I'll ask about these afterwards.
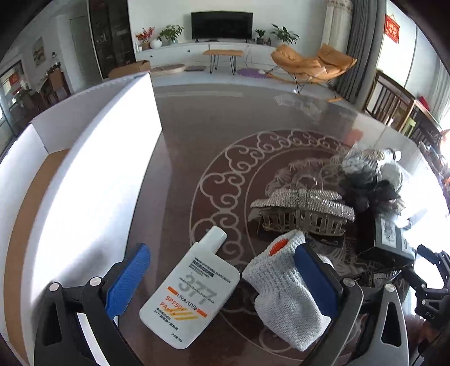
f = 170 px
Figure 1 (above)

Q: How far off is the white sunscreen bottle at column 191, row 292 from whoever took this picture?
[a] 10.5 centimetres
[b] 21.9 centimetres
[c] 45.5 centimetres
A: a
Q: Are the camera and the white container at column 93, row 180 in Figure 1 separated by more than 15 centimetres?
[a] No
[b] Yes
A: a
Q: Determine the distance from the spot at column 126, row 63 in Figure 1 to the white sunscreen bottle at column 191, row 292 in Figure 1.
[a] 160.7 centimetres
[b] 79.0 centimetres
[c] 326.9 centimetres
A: c
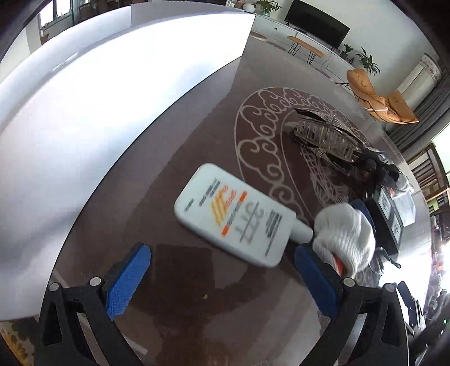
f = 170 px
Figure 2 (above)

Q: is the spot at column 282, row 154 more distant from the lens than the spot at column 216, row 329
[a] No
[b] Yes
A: b
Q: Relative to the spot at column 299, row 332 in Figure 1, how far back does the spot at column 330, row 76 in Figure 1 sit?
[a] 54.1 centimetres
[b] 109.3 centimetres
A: b
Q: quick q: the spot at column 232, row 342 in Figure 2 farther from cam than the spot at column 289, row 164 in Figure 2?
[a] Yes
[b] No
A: b
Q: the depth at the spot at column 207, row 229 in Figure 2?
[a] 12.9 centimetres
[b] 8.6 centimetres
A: a
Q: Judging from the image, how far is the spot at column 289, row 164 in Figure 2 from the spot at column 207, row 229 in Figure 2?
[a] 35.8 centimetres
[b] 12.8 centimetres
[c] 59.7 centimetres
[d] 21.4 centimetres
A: b
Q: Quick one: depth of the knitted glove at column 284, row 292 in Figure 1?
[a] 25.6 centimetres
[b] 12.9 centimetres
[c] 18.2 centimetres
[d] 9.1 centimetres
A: d
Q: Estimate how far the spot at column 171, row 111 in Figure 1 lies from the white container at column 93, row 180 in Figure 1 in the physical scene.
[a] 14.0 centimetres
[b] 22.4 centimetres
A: b
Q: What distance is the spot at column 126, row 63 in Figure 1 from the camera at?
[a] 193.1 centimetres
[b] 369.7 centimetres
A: a
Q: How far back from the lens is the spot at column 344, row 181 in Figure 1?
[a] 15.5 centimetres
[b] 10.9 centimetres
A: a
